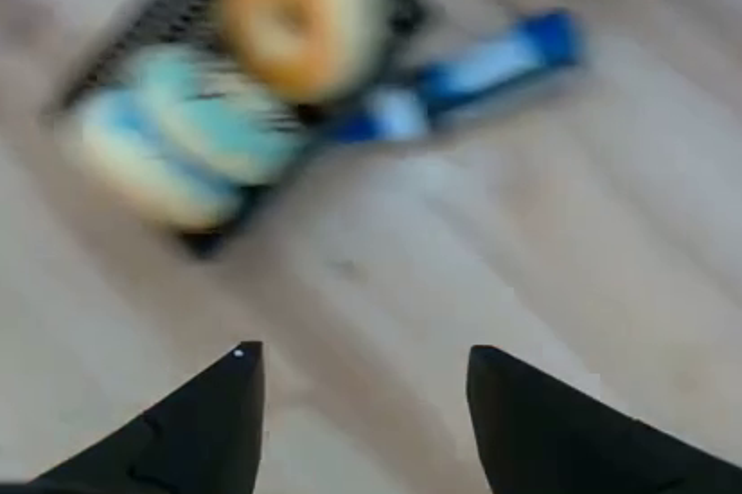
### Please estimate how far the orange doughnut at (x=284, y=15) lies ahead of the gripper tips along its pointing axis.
185 millimetres from the fingertips.

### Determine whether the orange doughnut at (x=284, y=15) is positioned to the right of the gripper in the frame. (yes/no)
No.

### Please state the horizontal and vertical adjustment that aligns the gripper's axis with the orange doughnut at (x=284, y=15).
Move 24 millimetres left and 71 millimetres up.

